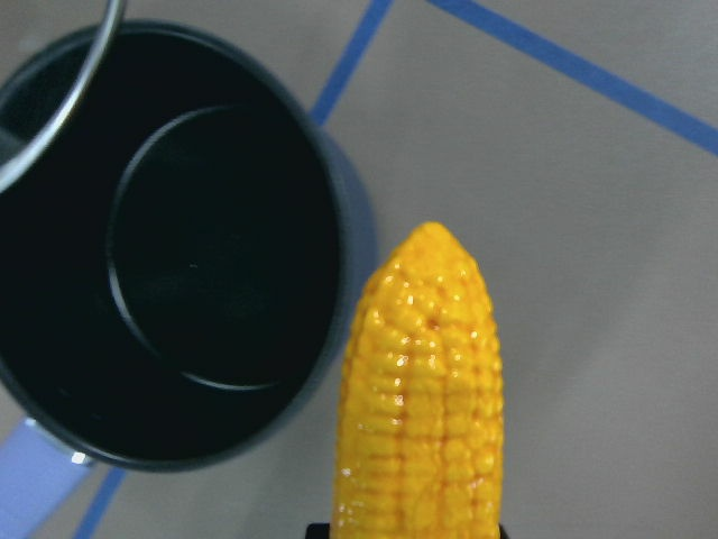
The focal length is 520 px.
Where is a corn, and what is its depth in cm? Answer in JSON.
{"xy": [420, 446], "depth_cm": 11.6}
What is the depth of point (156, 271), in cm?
29.3
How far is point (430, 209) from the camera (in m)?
0.260
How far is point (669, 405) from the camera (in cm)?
24.1
